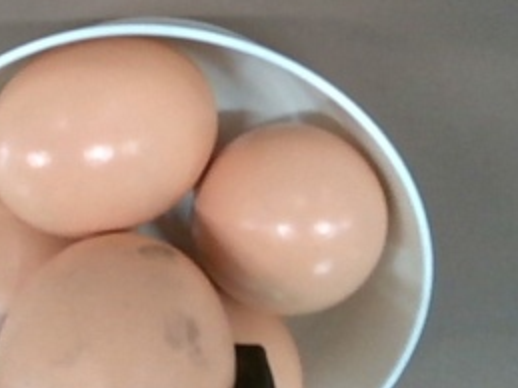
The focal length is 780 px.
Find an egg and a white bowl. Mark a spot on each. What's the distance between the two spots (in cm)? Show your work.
Egg: pixel (101, 131), depth ≈ 14.5 cm
White bowl: pixel (359, 343), depth ≈ 17.7 cm
Offset across the image ≈ 7.5 cm
Depth offset = 17.7 - 14.5 = 3.2 cm
Total distance = √(offset across the image² + depth offset²) = √(7.5² + 3.2²) = 8.2 cm
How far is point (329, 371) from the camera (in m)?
0.181
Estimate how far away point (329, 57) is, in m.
0.189
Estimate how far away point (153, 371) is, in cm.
12.6
